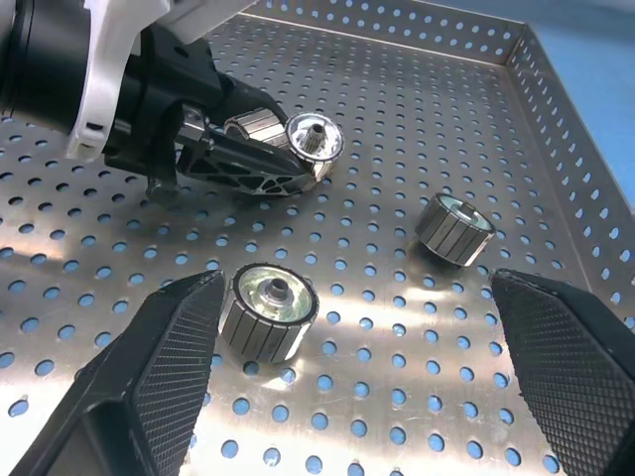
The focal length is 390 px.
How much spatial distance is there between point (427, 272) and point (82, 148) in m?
0.17

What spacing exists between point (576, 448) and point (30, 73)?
0.18 meters

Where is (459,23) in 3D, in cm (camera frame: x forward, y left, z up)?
(37.9, -14.2, 20.8)

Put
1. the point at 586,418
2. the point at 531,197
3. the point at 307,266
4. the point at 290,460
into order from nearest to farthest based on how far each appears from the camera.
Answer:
the point at 586,418 < the point at 290,460 < the point at 307,266 < the point at 531,197

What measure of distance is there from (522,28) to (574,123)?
0.16m

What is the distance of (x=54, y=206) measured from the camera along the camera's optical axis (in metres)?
0.20

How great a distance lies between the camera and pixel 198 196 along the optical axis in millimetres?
221

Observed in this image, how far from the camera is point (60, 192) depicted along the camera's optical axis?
20.8cm

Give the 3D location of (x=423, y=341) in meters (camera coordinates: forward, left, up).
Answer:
(0.186, -0.052, -0.049)

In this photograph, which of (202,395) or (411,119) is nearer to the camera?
(202,395)

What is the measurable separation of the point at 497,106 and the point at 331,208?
0.21 metres

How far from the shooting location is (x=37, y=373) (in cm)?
15.0

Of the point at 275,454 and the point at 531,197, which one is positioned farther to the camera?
the point at 531,197

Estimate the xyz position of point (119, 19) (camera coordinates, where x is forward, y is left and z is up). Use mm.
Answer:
(123, 61, 69)

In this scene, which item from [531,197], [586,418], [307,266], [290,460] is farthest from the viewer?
[531,197]

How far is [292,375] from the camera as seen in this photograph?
0.541ft

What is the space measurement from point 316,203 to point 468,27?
28.0cm

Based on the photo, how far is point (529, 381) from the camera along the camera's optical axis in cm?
8.4

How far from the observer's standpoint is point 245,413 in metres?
0.15

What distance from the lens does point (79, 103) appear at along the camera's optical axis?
5.42 inches

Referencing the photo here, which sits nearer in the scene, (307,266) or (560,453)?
(560,453)

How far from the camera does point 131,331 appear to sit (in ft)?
0.22

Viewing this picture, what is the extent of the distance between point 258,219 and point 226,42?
21.2cm
